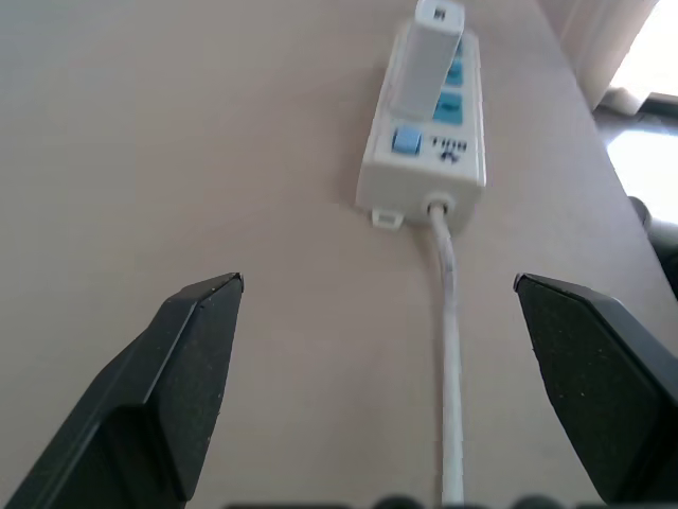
Depth reading at the spot at pixel 263,226?
[1] 20.1cm [2] 13.9cm [3] 29.0cm [4] 41.9cm
1
Which of the spot at pixel 560,228 and the spot at pixel 429,327 is the camera farther from?
[1] the spot at pixel 429,327 [2] the spot at pixel 560,228
2
Less than 11cm between the lens and the spot at pixel 222,150?
[1] No [2] Yes
1
Depth reading at the spot at pixel 359,320?
[1] 24.8cm [2] 12.1cm [3] 17.3cm
3
